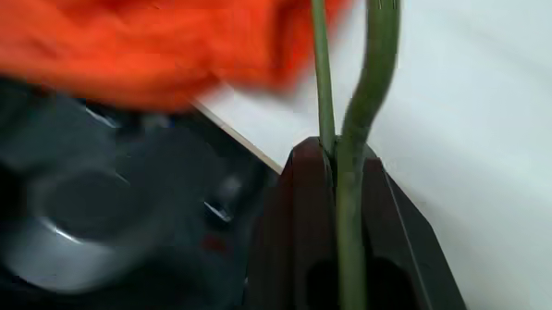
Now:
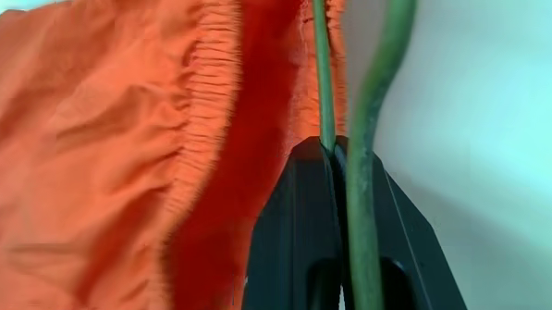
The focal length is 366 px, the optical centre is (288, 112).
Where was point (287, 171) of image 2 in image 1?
on the gripper
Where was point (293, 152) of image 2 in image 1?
on the gripper
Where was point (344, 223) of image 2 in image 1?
on the gripper
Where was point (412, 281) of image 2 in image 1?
on the gripper
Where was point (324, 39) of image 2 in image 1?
moved
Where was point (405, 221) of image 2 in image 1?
on the gripper
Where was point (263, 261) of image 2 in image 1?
on the gripper
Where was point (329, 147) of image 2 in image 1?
on the gripper
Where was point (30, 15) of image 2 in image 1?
out of view
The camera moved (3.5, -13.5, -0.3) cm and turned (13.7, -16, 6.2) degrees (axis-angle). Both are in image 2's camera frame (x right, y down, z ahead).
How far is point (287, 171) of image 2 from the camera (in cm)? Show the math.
Match in image 1: it moves with the camera, so can't triangulate
Depth by eye ≈ 7.5 cm
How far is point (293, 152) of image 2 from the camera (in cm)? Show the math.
Match in image 1: it moves with the camera, so can't triangulate
Depth by eye ≈ 8.0 cm
